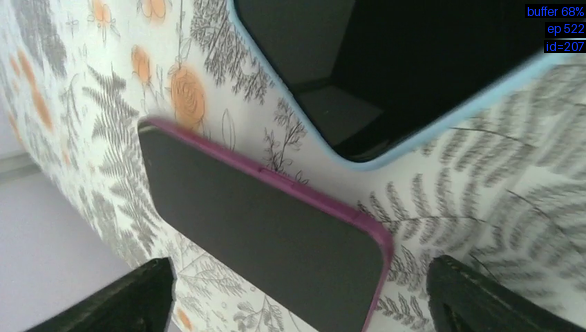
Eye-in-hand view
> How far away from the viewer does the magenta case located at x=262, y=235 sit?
13.7 centimetres.
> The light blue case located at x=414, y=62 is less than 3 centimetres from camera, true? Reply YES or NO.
NO.
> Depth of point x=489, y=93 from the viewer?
6.3 centimetres.
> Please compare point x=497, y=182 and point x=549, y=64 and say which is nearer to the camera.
Point x=549, y=64.
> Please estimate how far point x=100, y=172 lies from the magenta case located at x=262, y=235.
20.3 centimetres.
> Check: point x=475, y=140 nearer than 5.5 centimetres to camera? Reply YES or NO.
NO.
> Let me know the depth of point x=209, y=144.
14.2 centimetres.
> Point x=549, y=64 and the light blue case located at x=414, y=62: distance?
2.5 centimetres.
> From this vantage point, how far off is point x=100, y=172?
26.2 centimetres.
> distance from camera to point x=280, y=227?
12.7 centimetres.
